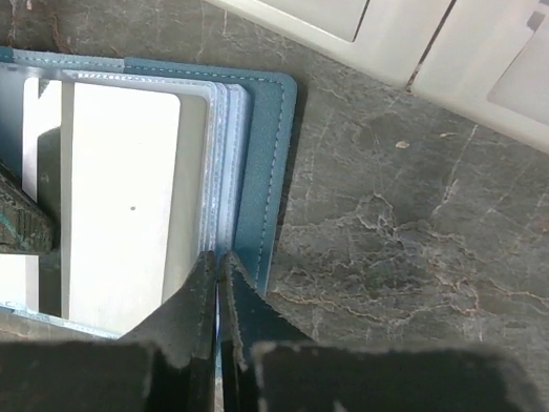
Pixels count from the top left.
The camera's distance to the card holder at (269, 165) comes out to 14.7 centimetres.
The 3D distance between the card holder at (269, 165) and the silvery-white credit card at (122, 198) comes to 5.2 centimetres.
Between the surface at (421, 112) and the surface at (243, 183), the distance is 5.8 centimetres.
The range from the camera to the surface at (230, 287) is 10.8 centimetres.
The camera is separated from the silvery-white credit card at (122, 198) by 15.1 centimetres.
